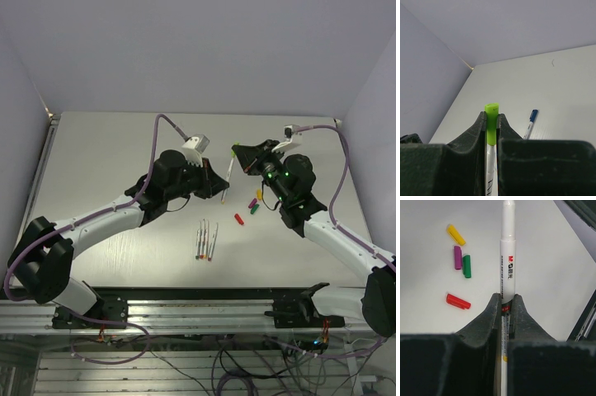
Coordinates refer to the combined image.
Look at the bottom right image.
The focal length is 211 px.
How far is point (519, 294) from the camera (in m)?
0.43
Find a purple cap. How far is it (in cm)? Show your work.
Pixel: (457, 257)
Endpoints: (457, 245), (458, 269)
Span in pixels = √((458 − 457)² + (269 − 245)²) = 24 px
Real span ≈ 4.3 cm
Depth = focal length × real span ÷ span in pixels = 211 × 4.3 ÷ 24 = 37.8 cm
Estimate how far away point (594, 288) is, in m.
0.60
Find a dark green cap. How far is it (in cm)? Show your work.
Pixel: (466, 266)
Endpoints: (466, 255), (466, 278)
Span in pixels = 278 − 255 = 23 px
Real span ≈ 4.2 cm
Depth = focal length × real span ÷ span in pixels = 211 × 4.2 ÷ 23 = 38.5 cm
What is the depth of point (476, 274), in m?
0.39
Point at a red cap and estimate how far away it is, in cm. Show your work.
Pixel: (458, 301)
Endpoints: (446, 297), (469, 307)
Span in pixels = √((469 − 446)² + (307 − 297)²) = 25 px
Real span ≈ 4.2 cm
Depth = focal length × real span ÷ span in pixels = 211 × 4.2 ÷ 25 = 35.4 cm
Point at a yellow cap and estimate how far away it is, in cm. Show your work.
Pixel: (456, 234)
Endpoints: (448, 226), (463, 245)
Span in pixels = √((463 − 448)² + (245 − 226)²) = 24 px
Real span ≈ 4.2 cm
Depth = focal length × real span ÷ span in pixels = 211 × 4.2 ÷ 24 = 36.9 cm
